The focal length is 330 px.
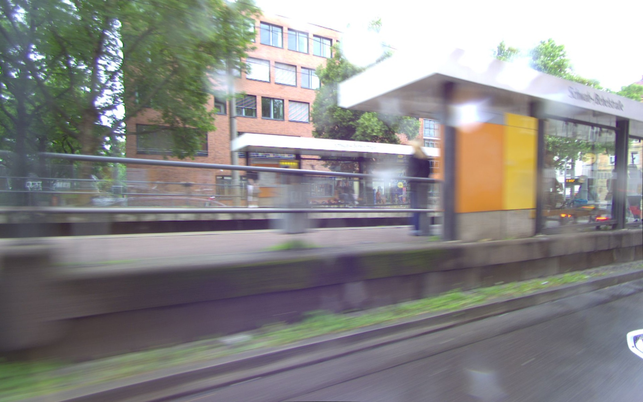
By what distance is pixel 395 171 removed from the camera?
98.4ft

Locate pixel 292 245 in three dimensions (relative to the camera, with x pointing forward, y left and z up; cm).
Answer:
(396, 38, -48)

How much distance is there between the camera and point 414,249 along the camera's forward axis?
15.4ft

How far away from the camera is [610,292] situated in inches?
235

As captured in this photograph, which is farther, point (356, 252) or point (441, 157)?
point (441, 157)

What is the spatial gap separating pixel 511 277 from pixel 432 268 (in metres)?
2.07

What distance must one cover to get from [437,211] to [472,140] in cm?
117

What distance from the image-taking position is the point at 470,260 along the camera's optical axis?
4988 mm

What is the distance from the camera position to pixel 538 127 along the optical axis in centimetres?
582

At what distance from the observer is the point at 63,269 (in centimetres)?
315

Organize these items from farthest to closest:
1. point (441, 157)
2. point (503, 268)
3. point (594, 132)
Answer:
point (594, 132), point (503, 268), point (441, 157)

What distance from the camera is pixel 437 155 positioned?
5.09 metres

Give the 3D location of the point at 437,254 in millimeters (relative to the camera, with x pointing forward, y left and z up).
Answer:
(4599, -1578, -677)

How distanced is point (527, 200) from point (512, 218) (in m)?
0.53

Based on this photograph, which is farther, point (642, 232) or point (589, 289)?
point (642, 232)

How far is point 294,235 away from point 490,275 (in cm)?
354

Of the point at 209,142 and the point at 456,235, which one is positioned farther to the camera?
the point at 209,142

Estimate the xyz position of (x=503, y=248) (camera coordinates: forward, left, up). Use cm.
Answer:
(534, -292, -71)

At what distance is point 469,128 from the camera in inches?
200

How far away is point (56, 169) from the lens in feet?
8.69

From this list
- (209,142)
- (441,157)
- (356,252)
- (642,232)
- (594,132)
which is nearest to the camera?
(356,252)

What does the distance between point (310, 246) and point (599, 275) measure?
19.5ft

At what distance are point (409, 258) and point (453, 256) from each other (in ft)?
3.13
